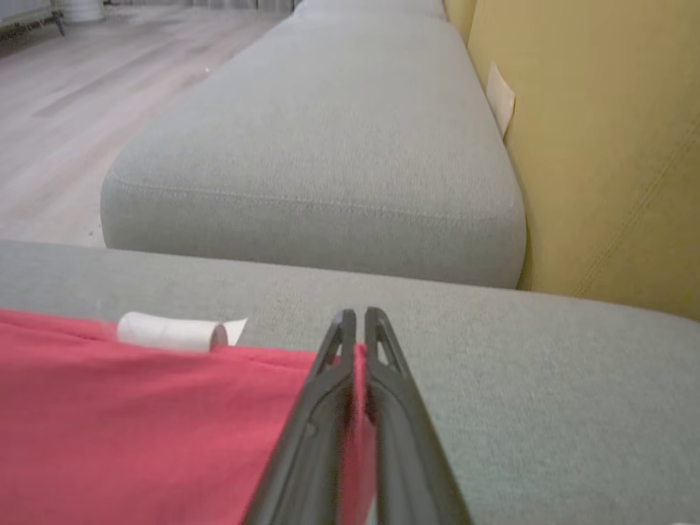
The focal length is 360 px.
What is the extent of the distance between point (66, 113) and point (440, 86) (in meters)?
1.50

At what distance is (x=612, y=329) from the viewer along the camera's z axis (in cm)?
26.3

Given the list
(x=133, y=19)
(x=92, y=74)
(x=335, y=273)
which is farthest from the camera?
(x=133, y=19)

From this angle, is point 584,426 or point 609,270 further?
point 609,270

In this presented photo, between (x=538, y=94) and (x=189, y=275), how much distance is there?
20.60 inches

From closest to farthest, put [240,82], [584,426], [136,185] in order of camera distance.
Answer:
[584,426]
[136,185]
[240,82]

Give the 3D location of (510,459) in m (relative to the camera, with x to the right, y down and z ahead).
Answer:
(0.082, 0.100, 0.173)

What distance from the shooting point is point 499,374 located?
0.707 ft

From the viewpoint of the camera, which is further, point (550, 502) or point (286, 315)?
point (286, 315)

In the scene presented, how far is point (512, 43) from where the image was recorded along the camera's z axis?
0.69 meters

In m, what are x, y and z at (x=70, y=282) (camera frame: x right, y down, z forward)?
(-0.207, 0.015, 0.264)

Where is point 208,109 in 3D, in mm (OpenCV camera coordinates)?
(-203, -219, 536)

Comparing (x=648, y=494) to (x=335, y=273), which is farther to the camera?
(x=335, y=273)

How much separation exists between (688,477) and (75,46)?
3.01 metres

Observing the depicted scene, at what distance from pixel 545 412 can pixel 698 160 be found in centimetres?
24.4

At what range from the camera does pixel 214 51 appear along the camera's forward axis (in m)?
2.12

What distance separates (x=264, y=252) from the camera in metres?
0.43

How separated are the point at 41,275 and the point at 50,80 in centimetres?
203.0

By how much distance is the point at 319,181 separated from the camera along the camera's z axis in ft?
1.42

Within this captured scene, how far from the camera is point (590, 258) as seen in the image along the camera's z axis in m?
0.37

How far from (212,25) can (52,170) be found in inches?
79.86

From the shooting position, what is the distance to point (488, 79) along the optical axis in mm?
797

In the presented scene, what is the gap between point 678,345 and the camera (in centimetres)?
25.6
